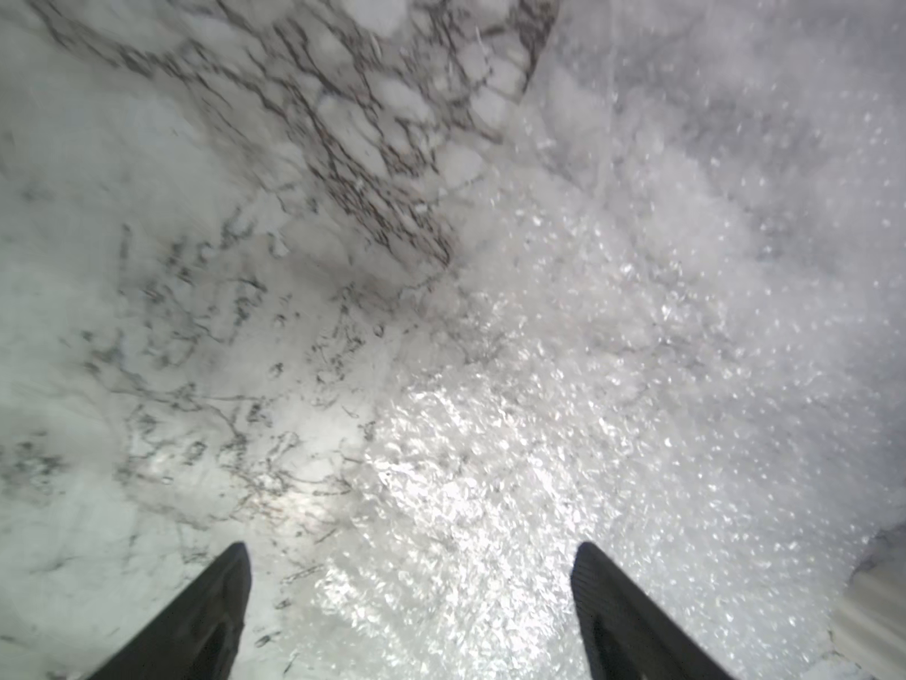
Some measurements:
To be in line with the bubble wrap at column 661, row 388, the fingertips should slide 121 millimeters right.
Ignoring sideways offset, the bubble wrap is ahead of the fingertips along the approach axis by 88 millimeters.
